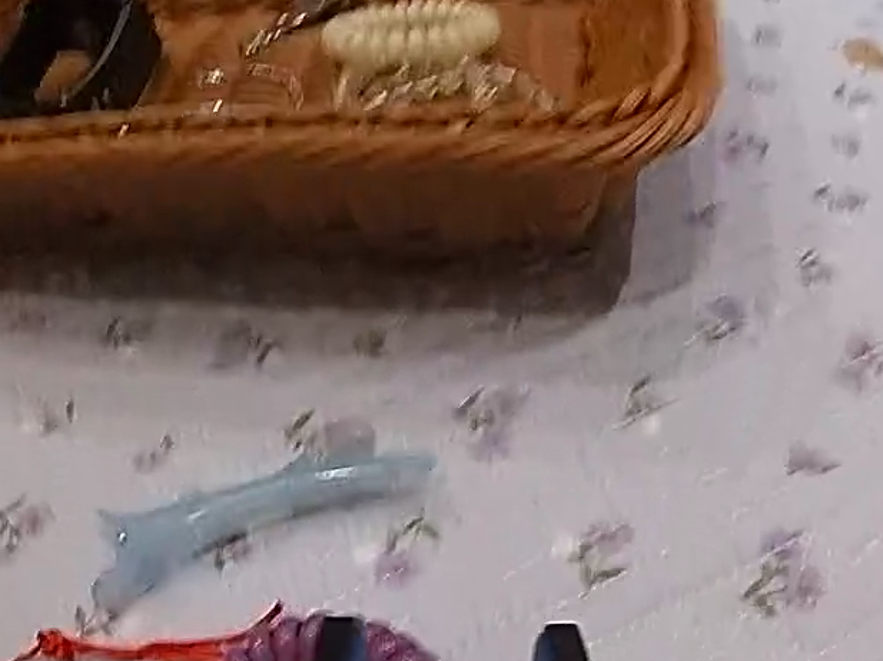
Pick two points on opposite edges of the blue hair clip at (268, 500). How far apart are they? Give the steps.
Real span ≈ 6.8 cm
Edges: (109, 564), (391, 452)
Span in the image = √((391 - 109)² + (564 - 452)²) = 303 px
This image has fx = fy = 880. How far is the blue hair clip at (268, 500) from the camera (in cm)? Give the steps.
Depth = focal length × real span / span in the image = 880 × 6.8 / 303 = 19.7 cm
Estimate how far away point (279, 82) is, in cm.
25.9
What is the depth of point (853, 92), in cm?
25.8
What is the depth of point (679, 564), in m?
0.168
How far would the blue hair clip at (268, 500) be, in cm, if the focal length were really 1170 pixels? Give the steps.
Depth = focal length × real span / span in the image = 1170 × 6.8 / 303 = 26.3 cm
